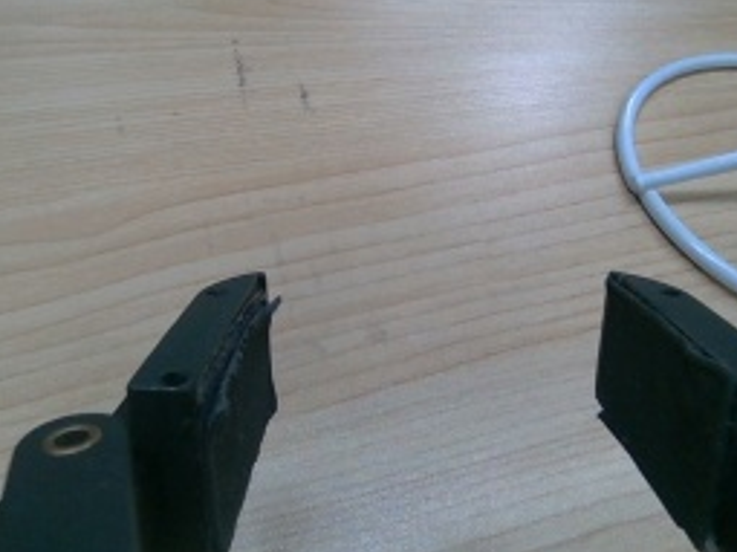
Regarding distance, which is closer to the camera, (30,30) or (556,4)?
(30,30)

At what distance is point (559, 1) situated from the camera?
0.887ft

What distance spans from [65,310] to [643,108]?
205mm

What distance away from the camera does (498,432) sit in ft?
0.49

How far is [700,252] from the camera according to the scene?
18.3 cm

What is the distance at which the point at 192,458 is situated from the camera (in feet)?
0.23

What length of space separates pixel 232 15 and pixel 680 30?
0.610 ft

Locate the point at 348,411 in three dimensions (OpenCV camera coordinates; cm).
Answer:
(-0.5, 3.3, 15.1)

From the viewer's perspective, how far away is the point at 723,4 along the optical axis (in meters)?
0.28

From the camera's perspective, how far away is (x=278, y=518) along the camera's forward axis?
0.14 m

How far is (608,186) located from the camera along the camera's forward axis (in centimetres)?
20.4

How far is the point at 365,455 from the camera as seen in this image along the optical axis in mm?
144

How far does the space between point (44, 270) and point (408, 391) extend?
0.340ft

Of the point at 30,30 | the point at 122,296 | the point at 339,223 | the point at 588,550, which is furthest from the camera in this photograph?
the point at 30,30

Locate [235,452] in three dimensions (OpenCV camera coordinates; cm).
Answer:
(-1.7, 2.3, 8.1)

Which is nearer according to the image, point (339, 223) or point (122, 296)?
point (122, 296)

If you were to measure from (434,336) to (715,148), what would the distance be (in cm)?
13.2

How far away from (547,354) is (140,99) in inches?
6.17

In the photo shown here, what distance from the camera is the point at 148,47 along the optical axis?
0.23 meters

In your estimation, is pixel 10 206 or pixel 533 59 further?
pixel 533 59

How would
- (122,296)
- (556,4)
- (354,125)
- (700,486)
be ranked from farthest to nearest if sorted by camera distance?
(556,4), (354,125), (122,296), (700,486)

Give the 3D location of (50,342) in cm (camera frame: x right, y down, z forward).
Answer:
(-8.0, 1.7, 15.7)

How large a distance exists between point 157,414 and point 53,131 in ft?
0.55
